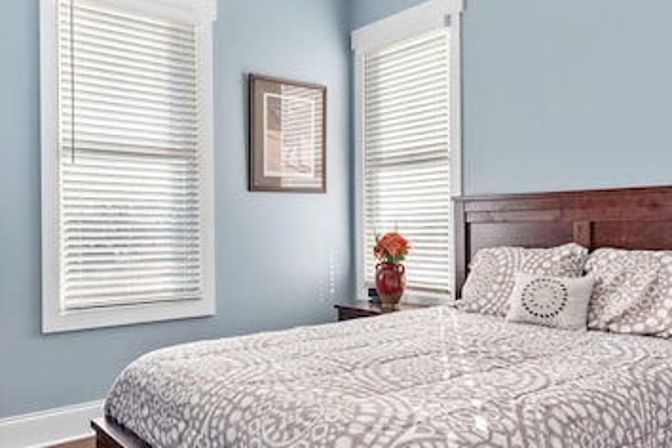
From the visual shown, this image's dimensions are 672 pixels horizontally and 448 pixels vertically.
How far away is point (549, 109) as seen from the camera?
3222 millimetres

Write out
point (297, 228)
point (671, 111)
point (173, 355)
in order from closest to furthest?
1. point (173, 355)
2. point (671, 111)
3. point (297, 228)

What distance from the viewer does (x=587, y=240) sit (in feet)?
9.77

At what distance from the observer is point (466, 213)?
3577 millimetres

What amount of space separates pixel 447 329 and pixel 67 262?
79.2 inches

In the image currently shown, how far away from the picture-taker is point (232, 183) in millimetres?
3827

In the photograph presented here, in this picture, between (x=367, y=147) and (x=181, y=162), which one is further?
(x=367, y=147)

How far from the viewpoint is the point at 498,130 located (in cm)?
348

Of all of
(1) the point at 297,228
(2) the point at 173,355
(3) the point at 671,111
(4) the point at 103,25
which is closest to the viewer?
(2) the point at 173,355

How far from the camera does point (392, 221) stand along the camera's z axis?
13.8 feet

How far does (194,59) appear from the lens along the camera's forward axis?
368 cm

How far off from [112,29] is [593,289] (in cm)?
280

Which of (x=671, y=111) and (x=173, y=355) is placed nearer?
(x=173, y=355)

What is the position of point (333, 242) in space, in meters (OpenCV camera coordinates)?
(-0.02, 0.13, 4.32)

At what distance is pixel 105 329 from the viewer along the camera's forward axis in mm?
3364

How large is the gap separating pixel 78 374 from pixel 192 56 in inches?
75.8

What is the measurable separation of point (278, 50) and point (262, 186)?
0.92 m

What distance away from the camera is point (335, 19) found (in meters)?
4.36

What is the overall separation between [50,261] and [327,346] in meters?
1.75

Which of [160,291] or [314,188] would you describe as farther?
[314,188]

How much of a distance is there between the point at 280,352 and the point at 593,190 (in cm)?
181

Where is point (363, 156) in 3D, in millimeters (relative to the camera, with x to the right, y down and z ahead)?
(195, -480, 4344)

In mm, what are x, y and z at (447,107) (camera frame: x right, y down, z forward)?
(689, -725, 3783)
